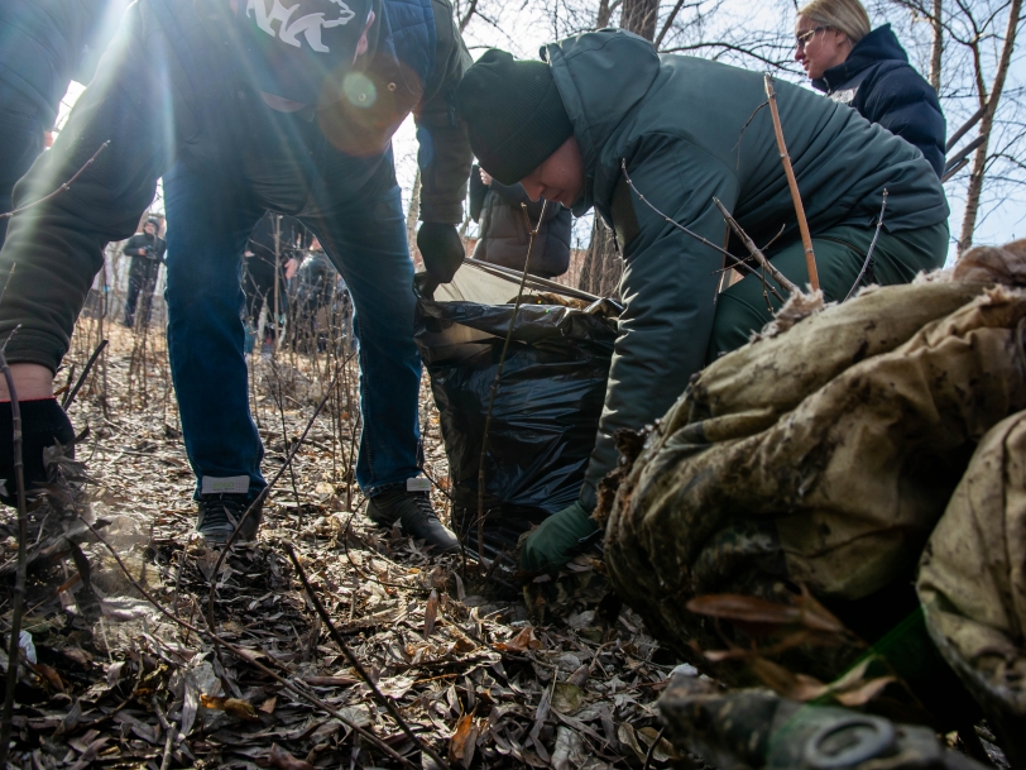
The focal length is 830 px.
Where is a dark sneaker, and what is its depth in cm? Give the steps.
Pixel: (412, 517)
Endpoints: (373, 497), (456, 543)
Size in the image = sqrt((456 - 373)^2 + (543 - 497)^2) = 95 px
Physical size: about 23.8 cm
Depth = focal length * physical size / size in the image = 830 * 23.8 / 95 = 207.9 cm
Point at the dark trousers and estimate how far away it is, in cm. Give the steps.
Pixel: (223, 329)
Endpoints: (175, 167), (394, 486)
Size in the image = sqrt((394 - 175)^2 + (486 - 167)^2) = 387 px
Physical size: about 91.7 cm
Depth = focal length * physical size / size in the image = 830 * 91.7 / 387 = 196.7 cm
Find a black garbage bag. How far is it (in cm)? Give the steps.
Pixel: (522, 400)
Endpoints: (512, 549), (514, 276)
Size in the image = sqrt((514 - 512)^2 + (549 - 276)^2) = 273 px
Physical size: about 61.1 cm
Depth = focal length * physical size / size in the image = 830 * 61.1 / 273 = 185.8 cm
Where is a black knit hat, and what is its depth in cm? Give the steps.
Pixel: (512, 114)
Endpoints: (493, 48), (528, 173)
Size in the image = sqrt((528 - 493)^2 + (173 - 48)^2) = 130 px
Physical size: about 26.2 cm
Depth = focal length * physical size / size in the image = 830 * 26.2 / 130 = 167.3 cm
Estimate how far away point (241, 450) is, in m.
1.957
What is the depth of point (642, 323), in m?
1.495
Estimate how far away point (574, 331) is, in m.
1.816
